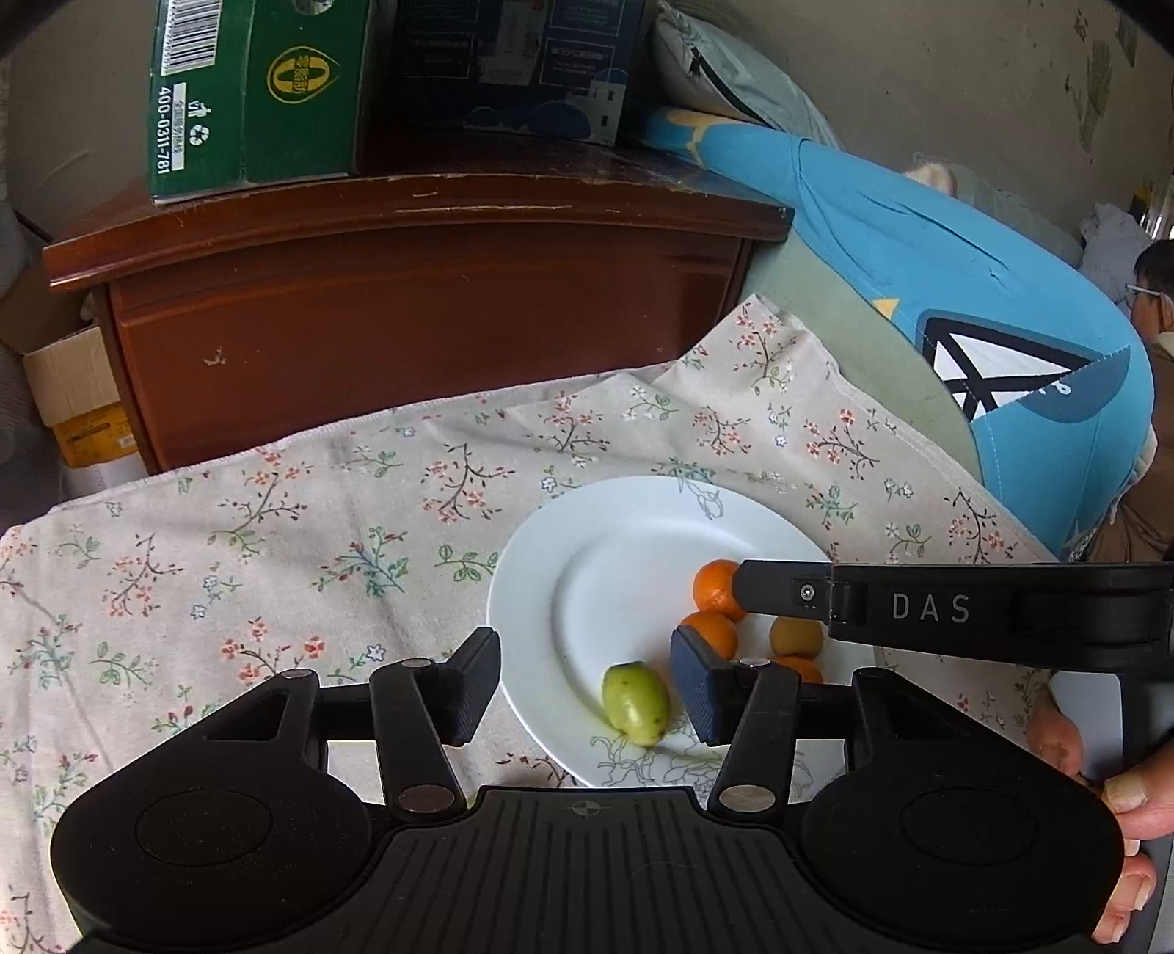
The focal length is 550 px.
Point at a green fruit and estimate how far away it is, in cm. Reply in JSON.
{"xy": [633, 690], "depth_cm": 21.5}
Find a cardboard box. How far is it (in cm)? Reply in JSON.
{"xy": [540, 67], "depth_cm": 38.6}
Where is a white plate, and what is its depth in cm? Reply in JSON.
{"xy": [593, 581], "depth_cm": 28.2}
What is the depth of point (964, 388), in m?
0.264
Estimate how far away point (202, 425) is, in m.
0.280
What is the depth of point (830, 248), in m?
0.331
